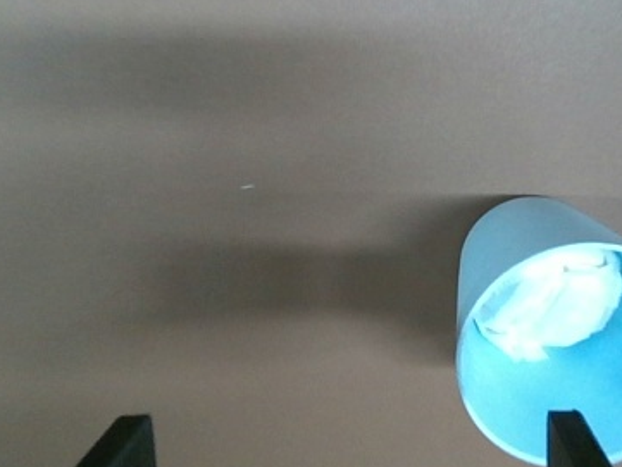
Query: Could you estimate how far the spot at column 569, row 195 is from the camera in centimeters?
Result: That's 25.6 cm.
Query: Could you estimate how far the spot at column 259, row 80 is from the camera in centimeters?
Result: That's 25.4 cm.
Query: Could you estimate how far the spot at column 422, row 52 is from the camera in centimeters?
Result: That's 24.4 cm.
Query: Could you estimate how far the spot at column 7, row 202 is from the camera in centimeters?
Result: That's 28.4 cm.
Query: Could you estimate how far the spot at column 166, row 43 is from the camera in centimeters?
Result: That's 25.4 cm.
